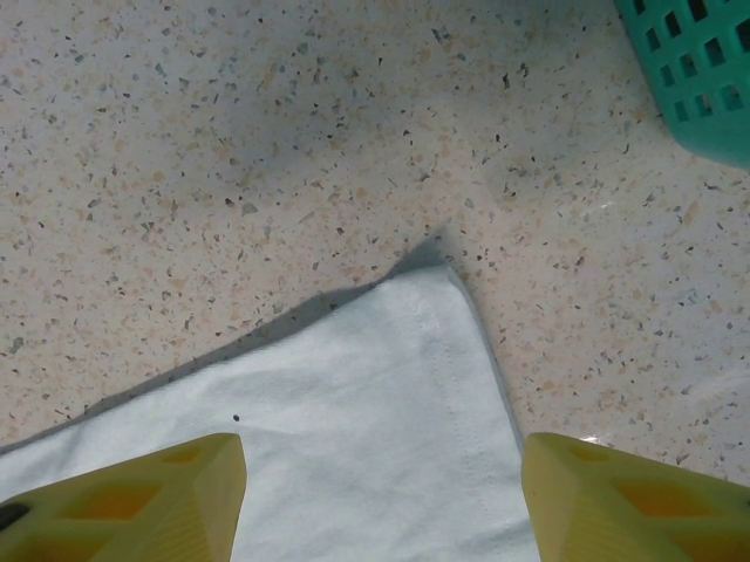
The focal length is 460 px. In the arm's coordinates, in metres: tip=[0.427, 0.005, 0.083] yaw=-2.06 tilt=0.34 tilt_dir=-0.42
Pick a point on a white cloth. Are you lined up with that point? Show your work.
White cloth: at (373, 426)
Spot straight below the gripper: (387, 361)
Error right in the picture ≈ -0.006 m
Error up in the picture ≈ -0.025 m
Picture right, in the arm's axes = (cos(yaw), sin(yaw)) = (cos(-2.06), sin(-2.06)) = (-0.470, -0.883)
Picture up, in the arm's axes = (-sin(yaw), cos(yaw)) = (0.883, -0.470)
Move = error right × picture right + error up × picture up = -0.006 × (-0.470, -0.883) + (-0.025) × (0.883, -0.470) = (-0.019, 0.017) m
New position = tip + move = (0.427, 0.005) + (-0.019, 0.017) = (0.408, 0.022) m
Length of the move = √((-0.019)² + 0.017²) = 0.025 m
Lined up (within 0.02 m)? 0.025 ≥ 0.02, so no
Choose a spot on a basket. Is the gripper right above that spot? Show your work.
Basket: at (691, 43)
Spot straight below the gripper: (387, 361)
Error right in the picture ≈ 0.073 m
Error up in the picture ≈ 0.089 m
Picture right, in the arm's axes = (cos(yaw), sin(yaw)) = (cos(-2.06), sin(-2.06)) = (-0.470, -0.883)
Picture up, in the arm's axes = (-sin(yaw), cos(yaw)) = (0.883, -0.470)
Move = error right × picture right + error up × picture up = 0.073 × (-0.470, -0.883) + 0.089 × (0.883, -0.470) = (0.044, -0.106) m
New position = tip + move = (0.427, 0.005) + (0.044, -0.106) = (0.471, -0.101) m
Length of the move = √(0.044² + (-0.106)²) = 0.115 m
Lined up (within 0.02 m)? 0.115 ≥ 0.02, so no
